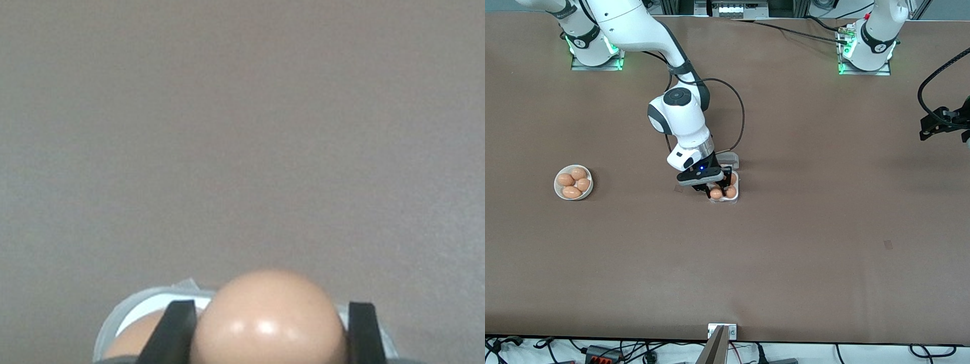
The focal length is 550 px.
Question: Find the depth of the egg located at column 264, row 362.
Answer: 14.3 cm

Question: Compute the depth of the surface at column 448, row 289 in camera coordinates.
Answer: 20.0 cm

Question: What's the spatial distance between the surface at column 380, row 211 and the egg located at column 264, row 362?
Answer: 9.4 cm

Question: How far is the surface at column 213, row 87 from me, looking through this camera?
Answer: 25.6 cm

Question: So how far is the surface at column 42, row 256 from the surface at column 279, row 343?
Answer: 15.4 cm

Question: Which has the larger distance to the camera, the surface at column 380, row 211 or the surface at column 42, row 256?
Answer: the surface at column 42, row 256

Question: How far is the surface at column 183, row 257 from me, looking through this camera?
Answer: 23.9 cm

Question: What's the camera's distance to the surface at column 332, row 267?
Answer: 21.7 cm

